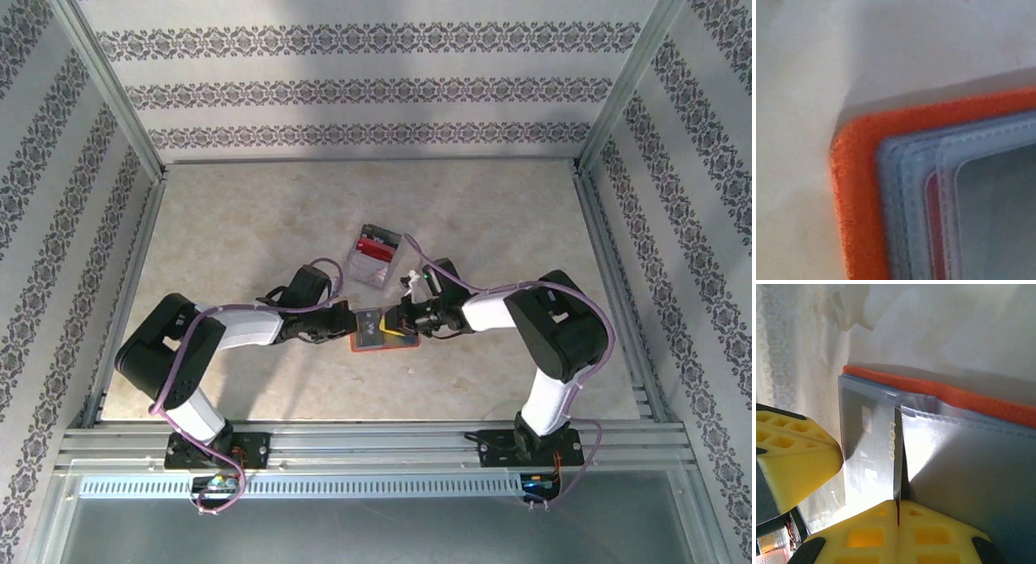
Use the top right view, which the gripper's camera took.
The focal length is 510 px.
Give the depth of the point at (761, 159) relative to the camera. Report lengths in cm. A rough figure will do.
8 cm.
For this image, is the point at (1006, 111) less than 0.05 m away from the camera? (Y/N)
N.
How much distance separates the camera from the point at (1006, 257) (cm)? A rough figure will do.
9 cm.
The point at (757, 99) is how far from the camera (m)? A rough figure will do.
0.08 m.
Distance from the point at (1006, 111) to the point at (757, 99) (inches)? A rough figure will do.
2 in.
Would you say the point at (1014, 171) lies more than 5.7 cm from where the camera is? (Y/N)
Y.
